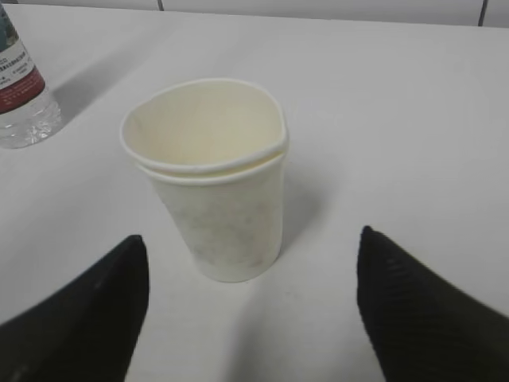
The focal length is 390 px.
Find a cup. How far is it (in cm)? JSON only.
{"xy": [207, 139], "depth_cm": 21.5}
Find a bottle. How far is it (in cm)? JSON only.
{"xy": [30, 118], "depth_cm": 33.9}
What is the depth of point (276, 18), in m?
0.483
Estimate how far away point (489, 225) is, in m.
0.217
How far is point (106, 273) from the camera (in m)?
0.093
